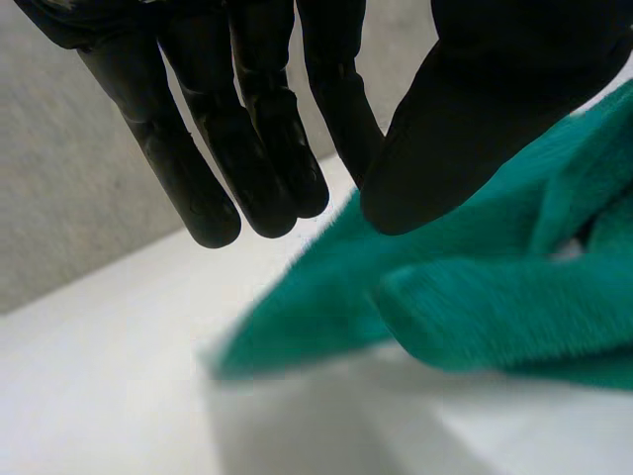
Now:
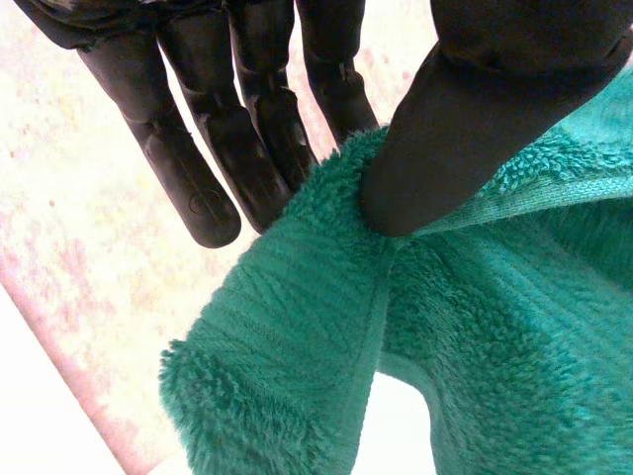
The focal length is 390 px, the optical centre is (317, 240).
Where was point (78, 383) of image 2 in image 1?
out of view
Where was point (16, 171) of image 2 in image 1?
out of view
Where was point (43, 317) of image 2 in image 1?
out of view
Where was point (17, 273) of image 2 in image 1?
out of view
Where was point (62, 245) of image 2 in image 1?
out of view
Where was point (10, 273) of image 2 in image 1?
out of view
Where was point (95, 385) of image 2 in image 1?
out of view
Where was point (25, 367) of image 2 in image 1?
out of view
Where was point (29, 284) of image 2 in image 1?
out of view
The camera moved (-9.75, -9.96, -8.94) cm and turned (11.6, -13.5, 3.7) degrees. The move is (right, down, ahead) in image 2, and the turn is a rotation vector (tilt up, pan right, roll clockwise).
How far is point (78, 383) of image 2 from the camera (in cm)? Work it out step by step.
Same point in image 1: out of view, so can't triangulate
Depth by eye ≈ 63.5 cm
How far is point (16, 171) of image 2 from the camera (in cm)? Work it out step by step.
Same point in image 1: out of view, so can't triangulate
Depth by eye ≈ 60.4 cm
